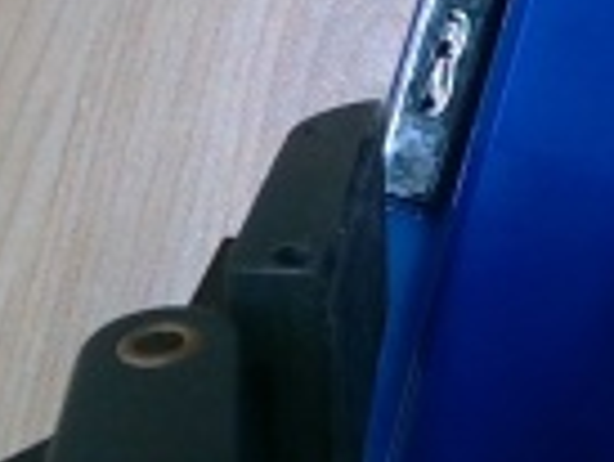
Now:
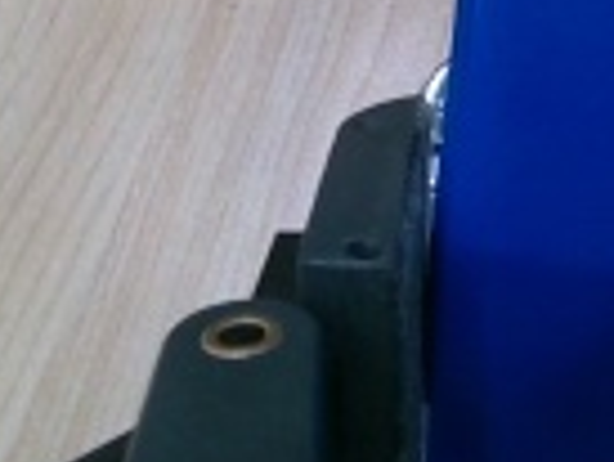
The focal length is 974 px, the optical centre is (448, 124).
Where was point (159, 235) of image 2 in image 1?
[116, 159]
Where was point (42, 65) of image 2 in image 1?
out of view
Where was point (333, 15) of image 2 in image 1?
out of view
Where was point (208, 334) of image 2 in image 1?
on the gripper
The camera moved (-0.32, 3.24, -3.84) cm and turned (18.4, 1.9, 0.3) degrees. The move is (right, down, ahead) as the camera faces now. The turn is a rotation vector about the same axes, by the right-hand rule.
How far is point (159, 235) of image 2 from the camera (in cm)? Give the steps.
In image 1: (116, 159)
Lens distortion: small
Without the rotation = (116, 159) rotated by (-18.4, -1.9, -0.3) degrees = (56, 492)
Parallax in y = 492 − 235 = 257 px
Pixels from centre = 492 − 124 = 368 px
Depth = (focal length × move down − pixels from centre × move ahead) / parallax = (974 × 3.24 − 368 × (-3.84)) / 257 = (3155.76 − (-1413.12)) / 257 = 4568.88 / 257 = 17.8 cm
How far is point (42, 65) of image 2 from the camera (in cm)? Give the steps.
In image 1: out of view, so can't triangulate
Depth ≈ 19.7 cm
